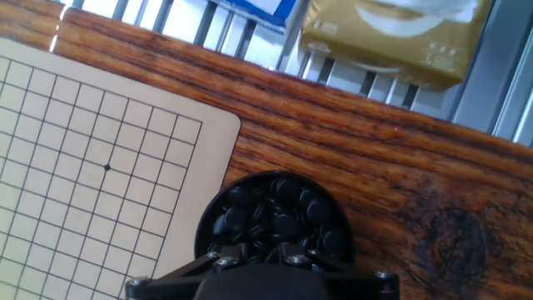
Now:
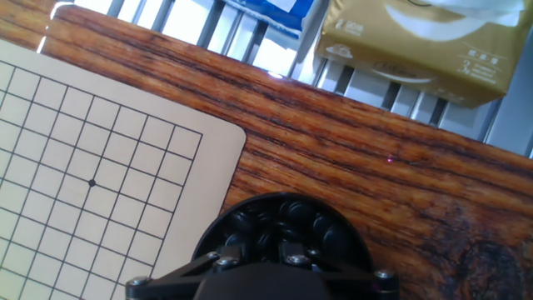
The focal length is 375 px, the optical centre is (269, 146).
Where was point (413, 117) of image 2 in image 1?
[387, 102]
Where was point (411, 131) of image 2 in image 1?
[386, 113]
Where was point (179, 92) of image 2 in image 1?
[180, 85]
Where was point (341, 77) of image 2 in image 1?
[323, 68]
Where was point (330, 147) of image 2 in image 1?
[315, 130]
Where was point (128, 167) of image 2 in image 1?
[138, 152]
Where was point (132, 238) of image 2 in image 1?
[145, 214]
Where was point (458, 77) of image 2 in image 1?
[422, 67]
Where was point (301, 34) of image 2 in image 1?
[286, 31]
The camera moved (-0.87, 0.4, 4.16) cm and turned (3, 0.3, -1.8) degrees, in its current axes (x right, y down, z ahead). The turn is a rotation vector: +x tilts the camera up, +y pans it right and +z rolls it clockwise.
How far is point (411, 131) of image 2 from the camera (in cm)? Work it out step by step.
Same point in image 1: (386, 113)
Lens distortion: small
Without the rotation = (386, 113) rotated by (-3, -0.3, 1.8) degrees = (384, 136)
Shift in x = 384 − 411 = -27 px
Pixels from centre = 384 − 269 = 115 px
Depth = (focal length × move right − pixels from centre × move ahead) ÷ shift = (375 × (-0.87) − 115 × 4.16) ÷ (-27) = (-326.25 − 478.4) ÷ (-27) = -804.65 ÷ (-27) = 29.8 cm
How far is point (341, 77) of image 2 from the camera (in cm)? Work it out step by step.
Same point in image 1: (323, 68)
Lens distortion: small
Without the rotation = (323, 68) rotated by (-3, -0.3, 1.8) degrees = (323, 90)
Shift in x = 323 − 341 = -18 px
Pixels from centre = 323 − 269 = 54 px
Depth = (focal length × move right − pixels from centre × move ahead) ÷ shift = (375 × (-0.87) − 54 × 4.16) ÷ (-18) = (-326.25 − 224.64) ÷ (-18) = -550.89 ÷ (-18) = 30.6 cm
